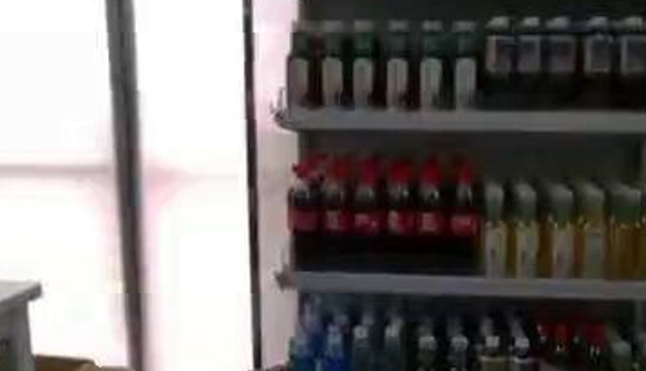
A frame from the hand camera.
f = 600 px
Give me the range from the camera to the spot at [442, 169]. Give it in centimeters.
Around 141.9 centimeters.
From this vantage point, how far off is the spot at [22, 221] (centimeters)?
Around 221.9 centimeters.
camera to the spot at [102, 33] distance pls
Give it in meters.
Around 2.090 meters.
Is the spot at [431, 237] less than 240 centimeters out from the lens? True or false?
True.
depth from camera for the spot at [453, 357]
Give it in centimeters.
Around 131.2 centimeters.
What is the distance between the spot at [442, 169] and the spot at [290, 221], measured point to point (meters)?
Around 0.382 meters.
